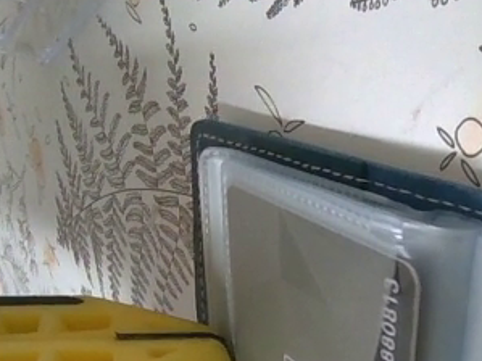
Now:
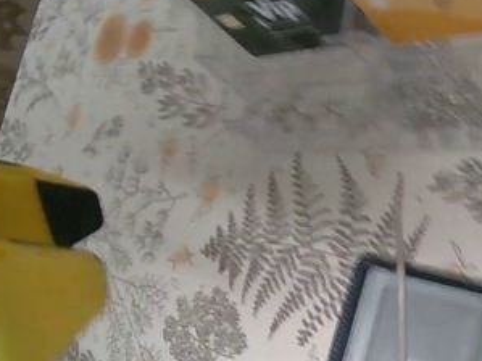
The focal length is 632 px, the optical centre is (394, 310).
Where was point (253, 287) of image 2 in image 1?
[105, 274]
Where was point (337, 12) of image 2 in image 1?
out of view
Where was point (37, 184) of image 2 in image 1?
moved
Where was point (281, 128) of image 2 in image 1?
[47, 13]
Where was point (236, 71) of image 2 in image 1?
out of view
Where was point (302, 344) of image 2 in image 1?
hidden
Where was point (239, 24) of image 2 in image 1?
out of view
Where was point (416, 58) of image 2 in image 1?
out of view
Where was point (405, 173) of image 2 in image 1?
out of view
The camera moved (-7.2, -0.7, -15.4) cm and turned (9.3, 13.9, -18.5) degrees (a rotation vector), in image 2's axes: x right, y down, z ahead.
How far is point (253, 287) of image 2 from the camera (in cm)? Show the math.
In image 1: (105, 274)
Lens distortion: small
Corrected for the turn = (105, 274) rotated by (-9.3, -13.9, 18.5) degrees = (-87, 247)
Disparity in x = -87 - 253 = -340 px
Pixels from centre = -87 - 394 = -481 px
Depth = (focal length · move right - pixels from centre · move ahead) / disparity = (632 · (-7.2) - (-481) · (-15.4)) / (-340) = (-4550.4 - 7407.4) / (-340) = -11957.8 / (-340) = 35.2 cm
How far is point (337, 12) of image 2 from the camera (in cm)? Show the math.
In image 1: out of view, so can't triangulate
Depth ≈ 27.6 cm
